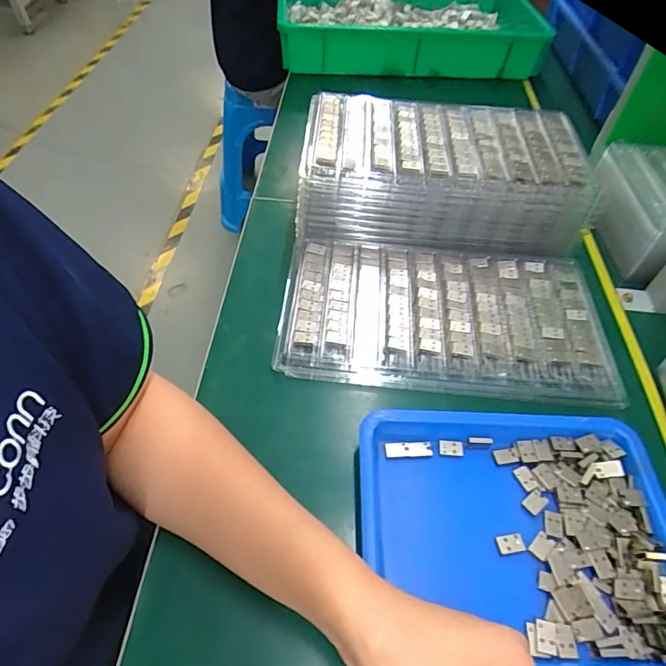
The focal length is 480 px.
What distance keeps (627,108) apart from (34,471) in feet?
2.161

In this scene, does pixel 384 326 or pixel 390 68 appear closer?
pixel 384 326

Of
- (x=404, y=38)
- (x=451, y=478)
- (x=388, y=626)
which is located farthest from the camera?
(x=404, y=38)

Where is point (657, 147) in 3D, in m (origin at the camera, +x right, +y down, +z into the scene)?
(0.377, -0.215, 0.554)

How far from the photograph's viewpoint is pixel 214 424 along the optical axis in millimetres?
330

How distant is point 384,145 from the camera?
490 millimetres

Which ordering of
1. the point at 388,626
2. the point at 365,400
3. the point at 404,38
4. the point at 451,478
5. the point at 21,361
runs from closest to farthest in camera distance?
the point at 21,361 → the point at 388,626 → the point at 451,478 → the point at 365,400 → the point at 404,38

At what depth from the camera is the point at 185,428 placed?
12.33 inches

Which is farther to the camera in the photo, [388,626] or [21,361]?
[388,626]

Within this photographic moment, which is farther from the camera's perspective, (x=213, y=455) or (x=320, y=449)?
(x=320, y=449)

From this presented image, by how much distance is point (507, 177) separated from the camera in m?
0.470

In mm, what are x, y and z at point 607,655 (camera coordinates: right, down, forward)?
(167, 197, 291)

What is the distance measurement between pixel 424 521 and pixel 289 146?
516 millimetres

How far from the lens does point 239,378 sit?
1.353ft

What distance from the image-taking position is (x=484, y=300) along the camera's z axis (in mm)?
458

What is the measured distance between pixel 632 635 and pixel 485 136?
0.450 m

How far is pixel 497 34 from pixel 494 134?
13.26 inches

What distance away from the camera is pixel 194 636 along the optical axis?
0.295 metres

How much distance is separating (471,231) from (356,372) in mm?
204

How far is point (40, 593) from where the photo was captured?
203 millimetres

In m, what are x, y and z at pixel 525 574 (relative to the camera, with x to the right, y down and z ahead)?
(0.130, 0.163, 0.323)

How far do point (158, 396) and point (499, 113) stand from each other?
1.541 feet

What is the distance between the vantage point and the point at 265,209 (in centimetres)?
56.4
